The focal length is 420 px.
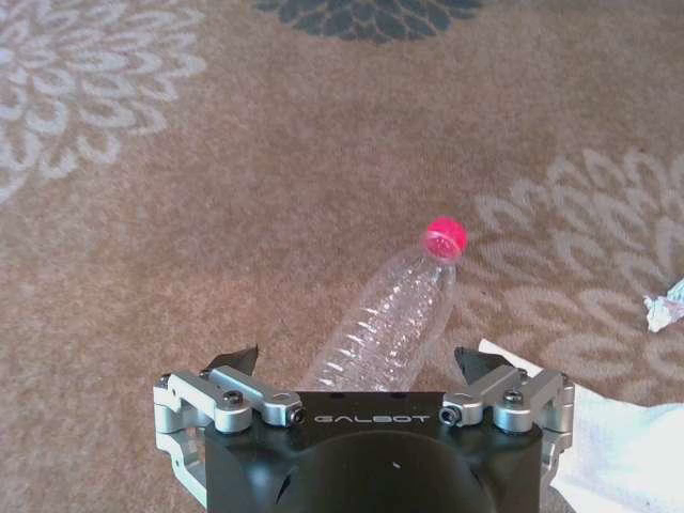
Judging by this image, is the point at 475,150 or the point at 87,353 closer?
the point at 87,353

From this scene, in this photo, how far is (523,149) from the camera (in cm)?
42.9

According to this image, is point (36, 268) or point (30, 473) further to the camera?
point (36, 268)

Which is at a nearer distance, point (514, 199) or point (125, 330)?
point (125, 330)

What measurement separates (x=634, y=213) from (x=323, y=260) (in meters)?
0.300

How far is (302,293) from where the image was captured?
0.340 metres

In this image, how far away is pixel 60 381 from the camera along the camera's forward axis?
300 millimetres

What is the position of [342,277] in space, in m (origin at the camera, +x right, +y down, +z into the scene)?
(0.005, 0.015, 0.349)

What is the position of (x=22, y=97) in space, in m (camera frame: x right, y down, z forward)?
(-0.338, -0.174, 0.444)

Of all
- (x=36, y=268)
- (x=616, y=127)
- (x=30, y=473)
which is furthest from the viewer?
(x=616, y=127)

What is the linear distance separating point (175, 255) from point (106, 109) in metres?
0.206

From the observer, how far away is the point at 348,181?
1.310ft

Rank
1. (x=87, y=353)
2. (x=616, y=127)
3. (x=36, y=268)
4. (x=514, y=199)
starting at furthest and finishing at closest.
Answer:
(x=616, y=127), (x=514, y=199), (x=36, y=268), (x=87, y=353)

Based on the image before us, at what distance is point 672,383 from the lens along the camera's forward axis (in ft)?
1.033

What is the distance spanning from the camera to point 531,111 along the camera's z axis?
17.98 inches

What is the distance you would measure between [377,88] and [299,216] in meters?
0.194

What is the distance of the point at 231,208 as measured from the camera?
0.379 metres

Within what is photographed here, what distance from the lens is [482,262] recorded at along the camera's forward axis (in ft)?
1.183

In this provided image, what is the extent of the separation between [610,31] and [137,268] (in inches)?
24.82

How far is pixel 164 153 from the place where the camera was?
409 millimetres

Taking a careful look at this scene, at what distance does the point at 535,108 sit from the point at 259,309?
1.224ft

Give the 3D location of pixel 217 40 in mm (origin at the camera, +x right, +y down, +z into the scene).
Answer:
(-144, -265, 499)

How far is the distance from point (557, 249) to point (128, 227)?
0.381m
